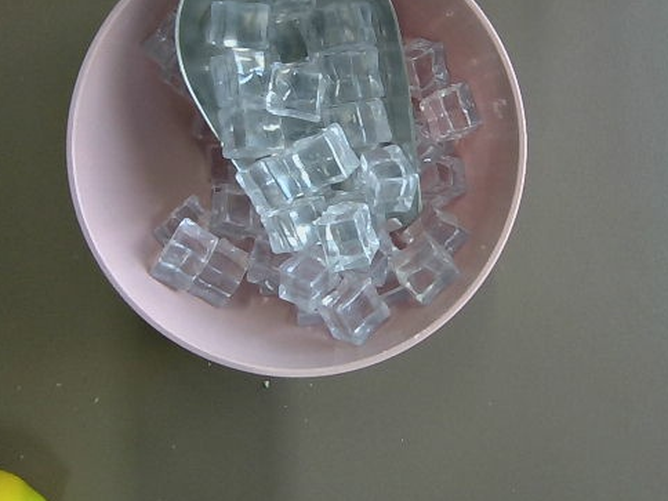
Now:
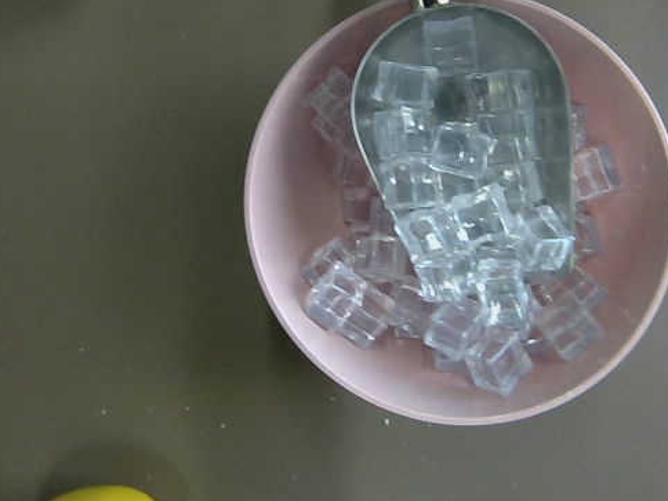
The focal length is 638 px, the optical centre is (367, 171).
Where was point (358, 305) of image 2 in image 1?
[206, 263]
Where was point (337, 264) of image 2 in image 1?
[183, 221]
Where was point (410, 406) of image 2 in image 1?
[259, 363]
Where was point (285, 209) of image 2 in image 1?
[127, 166]
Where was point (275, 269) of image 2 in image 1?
[111, 229]
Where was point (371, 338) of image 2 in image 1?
[229, 297]
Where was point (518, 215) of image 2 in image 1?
[362, 157]
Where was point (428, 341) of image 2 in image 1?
[282, 295]
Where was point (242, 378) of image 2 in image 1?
[114, 349]
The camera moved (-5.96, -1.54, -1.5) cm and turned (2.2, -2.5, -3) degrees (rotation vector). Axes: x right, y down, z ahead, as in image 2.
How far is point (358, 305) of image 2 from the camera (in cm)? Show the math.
Same point in image 1: (206, 263)
Lens distortion: small
Without the rotation = (206, 263) rotated by (-2.2, 2.5, 3) degrees = (229, 279)
Shift in x = 229 − 358 = -129 px
Pixels from centre = 229 − 367 = -138 px
Depth = (focal length × move right − pixels from centre × move ahead) / shift = (638 × (-5.96) − (-138) × (-1.5)) / (-129) = (-3802.48 − 207) / (-129) = -4009.48 / (-129) = 31.1 cm
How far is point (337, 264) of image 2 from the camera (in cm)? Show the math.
Same point in image 1: (183, 221)
Lens distortion: small
Without the rotation = (183, 221) rotated by (-2.2, 2.5, 3) degrees = (209, 236)
Shift in x = 209 − 337 = -128 px
Pixels from centre = 209 − 367 = -158 px
Depth = (focal length × move right − pixels from centre × move ahead) / shift = (638 × (-5.96) − (-158) × (-1.5)) / (-128) = (-3802.48 − 237) / (-128) = -4039.48 / (-128) = 31.6 cm
